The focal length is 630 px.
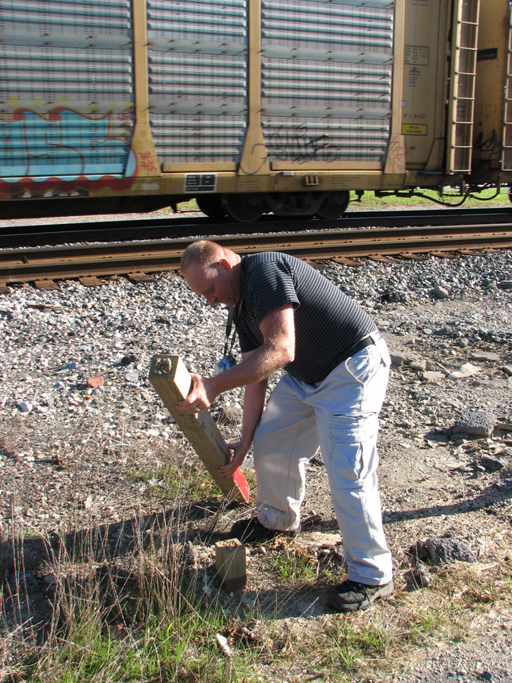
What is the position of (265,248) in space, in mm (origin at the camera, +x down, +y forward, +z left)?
(-1211, 8312, -130)

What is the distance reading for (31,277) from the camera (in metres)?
6.84

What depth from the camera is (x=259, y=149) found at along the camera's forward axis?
8.78m

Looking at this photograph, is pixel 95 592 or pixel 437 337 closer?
pixel 95 592

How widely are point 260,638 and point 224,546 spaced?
0.43 meters

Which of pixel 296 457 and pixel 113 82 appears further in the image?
pixel 113 82

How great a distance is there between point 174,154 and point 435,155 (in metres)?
4.49

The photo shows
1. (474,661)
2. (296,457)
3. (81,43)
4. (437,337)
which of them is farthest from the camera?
(81,43)

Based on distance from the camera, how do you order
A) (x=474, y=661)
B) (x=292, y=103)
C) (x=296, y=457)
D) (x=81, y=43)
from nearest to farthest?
(x=474, y=661) → (x=296, y=457) → (x=81, y=43) → (x=292, y=103)

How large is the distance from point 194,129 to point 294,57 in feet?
5.94

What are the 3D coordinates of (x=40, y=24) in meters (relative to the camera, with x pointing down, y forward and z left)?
(-3.60, 7.20, 2.44)

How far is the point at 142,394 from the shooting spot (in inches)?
175

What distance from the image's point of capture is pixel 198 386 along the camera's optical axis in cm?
244

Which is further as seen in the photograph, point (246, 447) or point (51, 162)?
point (51, 162)

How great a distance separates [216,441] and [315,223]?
7.62 metres

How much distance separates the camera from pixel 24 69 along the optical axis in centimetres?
724

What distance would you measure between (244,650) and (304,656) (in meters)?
0.23

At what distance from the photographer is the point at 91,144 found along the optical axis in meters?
7.78

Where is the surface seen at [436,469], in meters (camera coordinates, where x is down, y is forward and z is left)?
(0.73, 3.63, -1.03)

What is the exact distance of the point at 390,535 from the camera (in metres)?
3.07

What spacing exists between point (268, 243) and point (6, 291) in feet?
11.7

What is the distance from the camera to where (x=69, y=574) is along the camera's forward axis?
268 cm

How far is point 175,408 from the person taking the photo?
2566mm
